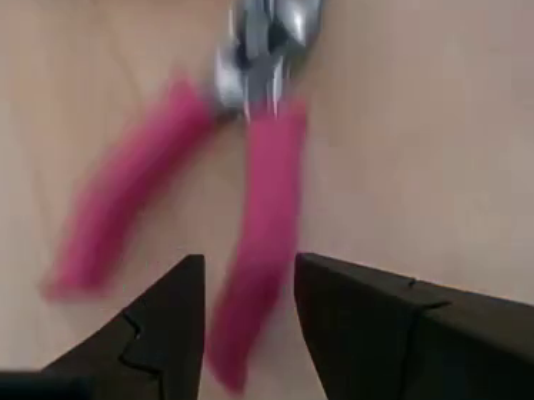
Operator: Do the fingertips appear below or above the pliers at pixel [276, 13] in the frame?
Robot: Below.
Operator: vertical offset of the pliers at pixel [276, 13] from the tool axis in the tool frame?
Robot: Up by 5.8 cm.
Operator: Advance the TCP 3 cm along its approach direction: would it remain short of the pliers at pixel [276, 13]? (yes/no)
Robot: Yes.
